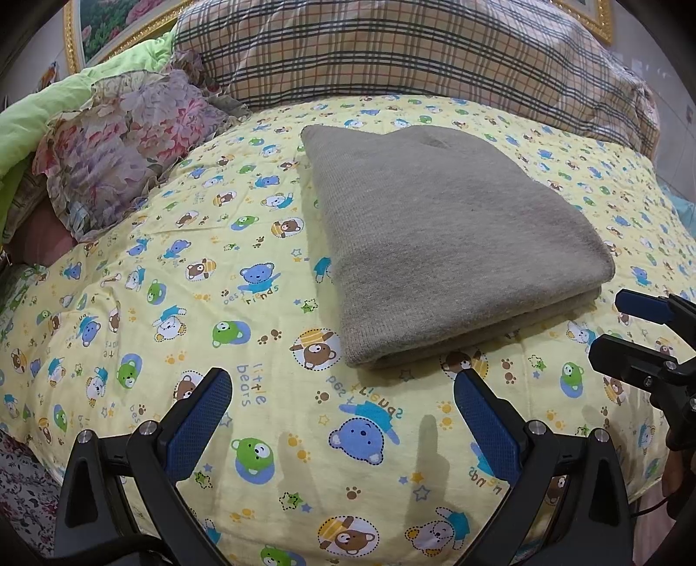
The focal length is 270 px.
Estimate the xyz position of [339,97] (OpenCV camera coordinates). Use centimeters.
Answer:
(-0.9, -41.9, 46.9)

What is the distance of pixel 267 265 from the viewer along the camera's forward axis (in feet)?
0.724

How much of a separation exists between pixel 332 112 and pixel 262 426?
0.506 metres

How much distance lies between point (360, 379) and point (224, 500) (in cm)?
11.2

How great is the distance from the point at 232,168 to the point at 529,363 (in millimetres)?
433

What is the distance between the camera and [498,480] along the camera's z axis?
103 mm

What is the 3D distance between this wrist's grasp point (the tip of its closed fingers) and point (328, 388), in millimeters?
29

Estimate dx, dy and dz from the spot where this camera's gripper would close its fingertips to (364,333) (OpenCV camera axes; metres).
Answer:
(0.011, -0.014, 0.006)

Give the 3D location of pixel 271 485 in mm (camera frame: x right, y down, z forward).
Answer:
(-39, 104, 114)

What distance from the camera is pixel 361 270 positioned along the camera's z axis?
151 mm

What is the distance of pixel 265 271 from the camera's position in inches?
8.53

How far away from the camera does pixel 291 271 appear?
21.5 cm

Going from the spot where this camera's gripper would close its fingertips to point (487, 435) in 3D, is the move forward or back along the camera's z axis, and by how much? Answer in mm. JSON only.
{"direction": "back", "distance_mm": 56}

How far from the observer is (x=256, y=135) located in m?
0.396

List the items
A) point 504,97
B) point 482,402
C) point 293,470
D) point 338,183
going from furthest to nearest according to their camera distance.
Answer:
point 504,97
point 338,183
point 293,470
point 482,402

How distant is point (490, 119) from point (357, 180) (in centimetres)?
43.8

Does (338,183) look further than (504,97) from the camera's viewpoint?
No

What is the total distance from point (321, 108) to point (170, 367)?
1.688 feet

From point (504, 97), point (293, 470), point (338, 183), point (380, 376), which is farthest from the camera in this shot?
point (504, 97)

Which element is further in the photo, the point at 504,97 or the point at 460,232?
the point at 504,97

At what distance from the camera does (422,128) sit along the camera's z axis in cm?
29.3

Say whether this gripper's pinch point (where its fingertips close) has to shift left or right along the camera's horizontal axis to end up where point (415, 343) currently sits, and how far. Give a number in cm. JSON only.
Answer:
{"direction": "right", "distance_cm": 3.7}

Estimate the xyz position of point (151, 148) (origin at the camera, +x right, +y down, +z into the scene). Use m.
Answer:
(-0.335, -0.252, 0.331)

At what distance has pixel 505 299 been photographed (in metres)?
0.134

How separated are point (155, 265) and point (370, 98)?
1.646ft

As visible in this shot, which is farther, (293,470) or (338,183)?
(338,183)

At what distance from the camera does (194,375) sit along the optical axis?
6.04 inches
